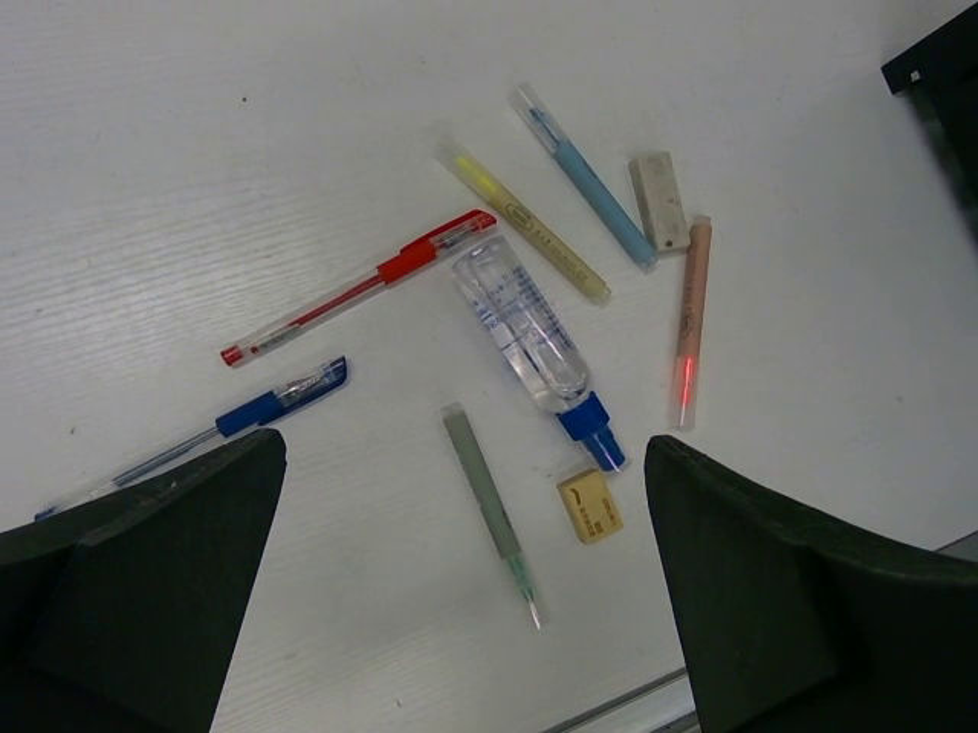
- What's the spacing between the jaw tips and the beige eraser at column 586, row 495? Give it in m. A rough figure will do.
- ~0.17 m
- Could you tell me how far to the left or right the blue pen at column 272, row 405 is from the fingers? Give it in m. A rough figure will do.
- left by 0.09 m
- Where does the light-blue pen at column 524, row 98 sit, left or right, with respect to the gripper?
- right
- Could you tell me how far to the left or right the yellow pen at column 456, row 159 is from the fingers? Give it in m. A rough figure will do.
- left by 0.01 m
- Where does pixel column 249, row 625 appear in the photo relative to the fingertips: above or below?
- below
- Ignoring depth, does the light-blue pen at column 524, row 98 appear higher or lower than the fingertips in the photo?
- higher
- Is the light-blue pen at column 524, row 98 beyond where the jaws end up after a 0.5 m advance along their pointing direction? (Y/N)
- N
